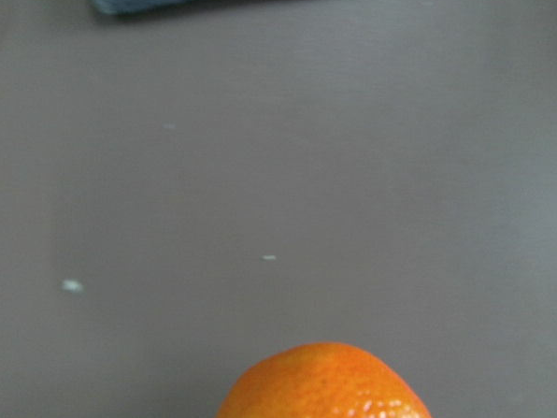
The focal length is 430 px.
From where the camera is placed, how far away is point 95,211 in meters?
0.196

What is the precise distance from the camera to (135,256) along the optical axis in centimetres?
19.4

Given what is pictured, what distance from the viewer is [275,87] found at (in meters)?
0.194

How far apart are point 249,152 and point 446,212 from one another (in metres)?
0.091

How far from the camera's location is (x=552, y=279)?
0.188 m

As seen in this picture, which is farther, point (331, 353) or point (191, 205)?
point (191, 205)

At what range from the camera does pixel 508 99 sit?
0.625 feet

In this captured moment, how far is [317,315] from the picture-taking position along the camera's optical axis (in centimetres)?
19.1

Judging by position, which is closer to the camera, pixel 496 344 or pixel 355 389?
pixel 355 389

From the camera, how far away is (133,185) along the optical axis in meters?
0.195

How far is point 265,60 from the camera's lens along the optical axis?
19.5cm

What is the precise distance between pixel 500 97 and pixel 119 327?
0.650 ft

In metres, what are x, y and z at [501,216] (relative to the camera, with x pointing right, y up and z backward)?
(0.098, -0.003, -0.189)

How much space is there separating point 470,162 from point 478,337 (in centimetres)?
7.6

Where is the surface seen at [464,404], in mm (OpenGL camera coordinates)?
(80, -84, -187)

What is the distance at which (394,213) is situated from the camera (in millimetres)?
191

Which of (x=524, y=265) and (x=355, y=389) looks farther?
(x=524, y=265)

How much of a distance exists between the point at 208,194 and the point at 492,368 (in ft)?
0.477

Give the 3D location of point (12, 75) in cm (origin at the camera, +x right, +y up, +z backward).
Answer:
(-12.3, 6.2, -19.9)

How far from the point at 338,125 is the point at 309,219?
4.4 centimetres

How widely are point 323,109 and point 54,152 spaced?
0.124 m
